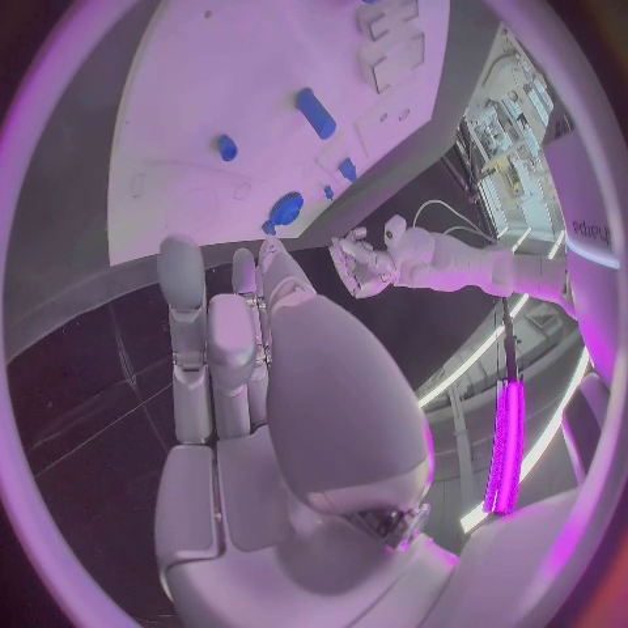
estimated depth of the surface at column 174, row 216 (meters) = 0.145
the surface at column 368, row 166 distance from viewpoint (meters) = 0.308
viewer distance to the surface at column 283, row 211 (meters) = 0.258
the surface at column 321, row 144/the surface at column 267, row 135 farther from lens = surface at column 321, row 144
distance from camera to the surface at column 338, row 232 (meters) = 0.704
